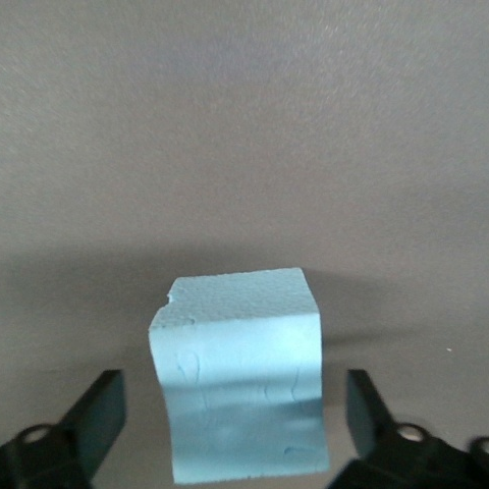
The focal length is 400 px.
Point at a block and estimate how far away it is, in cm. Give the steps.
Pixel: (235, 336)
Edges: (160, 382), (320, 369)
Size in the image = sqrt((320 - 160)^2 + (382 - 369)^2) = 161 px
True size: about 5.3 cm
Depth = focal length * true size / size in the image = 400 * 5.3 / 161 = 13.2 cm
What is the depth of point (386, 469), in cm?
8.8
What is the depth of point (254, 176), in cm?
16.5
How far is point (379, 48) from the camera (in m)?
0.154
